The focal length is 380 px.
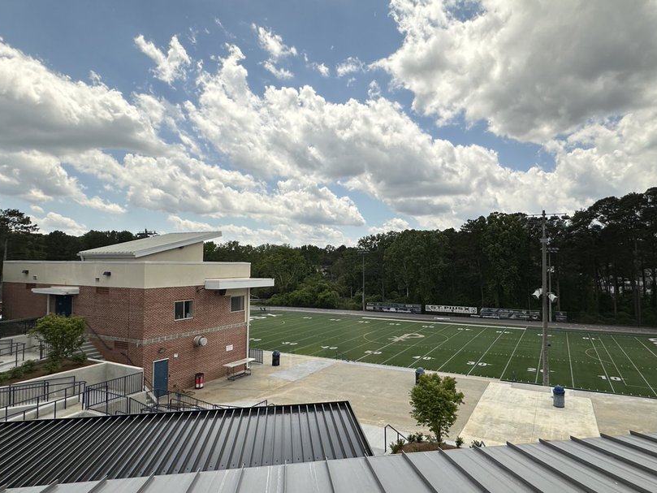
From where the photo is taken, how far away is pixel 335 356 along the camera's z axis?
26624 mm

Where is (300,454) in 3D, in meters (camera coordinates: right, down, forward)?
(-0.52, 4.40, 8.13)

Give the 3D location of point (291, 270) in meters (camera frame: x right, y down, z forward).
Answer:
(-6.50, 4.73, 76.81)

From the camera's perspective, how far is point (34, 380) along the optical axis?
15448mm

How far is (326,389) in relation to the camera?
18709 mm

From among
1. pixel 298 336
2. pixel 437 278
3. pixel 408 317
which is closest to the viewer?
pixel 298 336

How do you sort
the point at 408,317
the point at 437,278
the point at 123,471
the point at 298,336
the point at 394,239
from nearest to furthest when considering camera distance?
the point at 123,471, the point at 298,336, the point at 408,317, the point at 437,278, the point at 394,239

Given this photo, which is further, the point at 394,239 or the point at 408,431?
the point at 394,239

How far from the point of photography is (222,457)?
8.09m

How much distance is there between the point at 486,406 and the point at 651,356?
19.2 meters

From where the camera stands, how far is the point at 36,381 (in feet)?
49.5

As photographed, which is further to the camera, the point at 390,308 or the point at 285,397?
the point at 390,308

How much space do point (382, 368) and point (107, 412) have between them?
13605 mm

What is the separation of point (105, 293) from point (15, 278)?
8.47 meters

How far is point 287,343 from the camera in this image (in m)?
31.7

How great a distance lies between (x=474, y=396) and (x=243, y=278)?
1371 centimetres

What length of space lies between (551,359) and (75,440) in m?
26.2

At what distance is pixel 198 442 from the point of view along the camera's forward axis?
886 centimetres

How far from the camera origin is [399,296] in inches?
2447

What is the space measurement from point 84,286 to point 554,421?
21.9 m

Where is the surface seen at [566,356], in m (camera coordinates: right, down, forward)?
(17.31, 8.03, 24.92)

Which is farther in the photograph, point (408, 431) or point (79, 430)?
point (408, 431)

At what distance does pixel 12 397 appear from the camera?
46.6 feet
